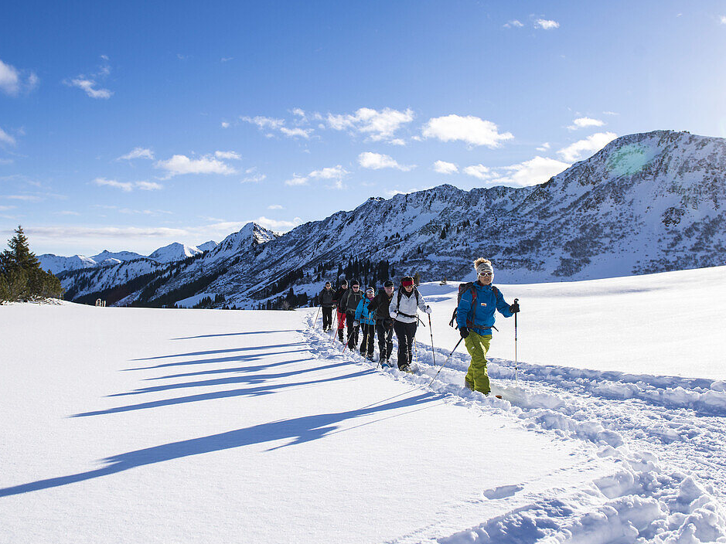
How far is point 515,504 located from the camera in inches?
136

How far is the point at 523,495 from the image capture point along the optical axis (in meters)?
3.63

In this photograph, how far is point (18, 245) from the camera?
124 feet

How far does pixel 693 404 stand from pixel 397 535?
20.0ft

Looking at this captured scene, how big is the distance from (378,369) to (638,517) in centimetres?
697

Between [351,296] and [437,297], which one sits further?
[437,297]

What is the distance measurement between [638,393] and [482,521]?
18.6 ft

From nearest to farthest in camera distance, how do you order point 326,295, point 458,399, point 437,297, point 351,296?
point 458,399 < point 351,296 < point 326,295 < point 437,297

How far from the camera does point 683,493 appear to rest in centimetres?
399

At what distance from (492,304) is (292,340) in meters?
9.83

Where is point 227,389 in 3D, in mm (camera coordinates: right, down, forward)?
(-2606, 2275, 7624)

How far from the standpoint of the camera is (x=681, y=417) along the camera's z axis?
242 inches

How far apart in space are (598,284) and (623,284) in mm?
2723

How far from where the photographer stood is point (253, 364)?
10662 millimetres

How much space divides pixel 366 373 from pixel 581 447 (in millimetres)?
5313

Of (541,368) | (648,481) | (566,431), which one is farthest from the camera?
(541,368)

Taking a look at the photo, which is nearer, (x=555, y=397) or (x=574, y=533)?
(x=574, y=533)

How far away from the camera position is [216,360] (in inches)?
438

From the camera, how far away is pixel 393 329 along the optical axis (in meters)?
11.6

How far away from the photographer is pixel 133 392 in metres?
6.95

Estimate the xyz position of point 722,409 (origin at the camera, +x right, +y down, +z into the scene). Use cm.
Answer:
(529, 205, 628)

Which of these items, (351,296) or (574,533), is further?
(351,296)

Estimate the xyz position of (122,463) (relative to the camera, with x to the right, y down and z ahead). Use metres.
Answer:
(-2.43, 1.93, 3.94)
